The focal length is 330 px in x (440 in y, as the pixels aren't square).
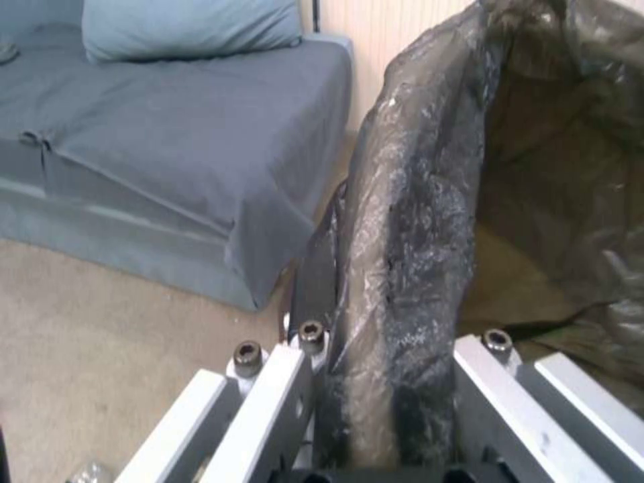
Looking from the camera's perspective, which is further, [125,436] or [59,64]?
[59,64]

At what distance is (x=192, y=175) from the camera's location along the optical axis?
579mm

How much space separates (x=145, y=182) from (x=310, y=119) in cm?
36.8

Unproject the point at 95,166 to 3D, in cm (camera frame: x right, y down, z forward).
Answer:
(-43.7, -11.3, 63.0)

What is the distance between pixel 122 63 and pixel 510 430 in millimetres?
1205

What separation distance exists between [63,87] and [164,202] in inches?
20.89

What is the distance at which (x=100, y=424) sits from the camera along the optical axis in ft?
1.954

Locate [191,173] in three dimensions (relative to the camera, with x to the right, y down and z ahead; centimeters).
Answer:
(-23.0, -9.4, 58.1)

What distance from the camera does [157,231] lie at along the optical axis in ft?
2.269

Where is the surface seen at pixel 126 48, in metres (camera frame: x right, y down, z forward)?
(-0.583, -0.439, 0.973)

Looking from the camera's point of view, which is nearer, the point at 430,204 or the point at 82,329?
the point at 430,204

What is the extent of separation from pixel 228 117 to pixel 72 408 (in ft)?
1.733

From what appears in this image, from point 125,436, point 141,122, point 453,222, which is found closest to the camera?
point 453,222

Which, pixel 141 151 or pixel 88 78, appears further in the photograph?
pixel 88 78

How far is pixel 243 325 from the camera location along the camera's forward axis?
768mm

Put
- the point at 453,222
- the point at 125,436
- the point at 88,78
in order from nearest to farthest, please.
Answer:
the point at 453,222
the point at 125,436
the point at 88,78

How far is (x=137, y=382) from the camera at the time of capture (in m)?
0.656

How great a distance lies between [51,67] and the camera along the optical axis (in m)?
0.961

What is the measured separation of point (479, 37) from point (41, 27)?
1.712m

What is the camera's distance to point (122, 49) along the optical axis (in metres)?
0.976

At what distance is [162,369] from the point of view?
0.677 meters

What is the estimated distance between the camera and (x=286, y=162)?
66.6 centimetres

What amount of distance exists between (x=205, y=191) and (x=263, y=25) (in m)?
0.608
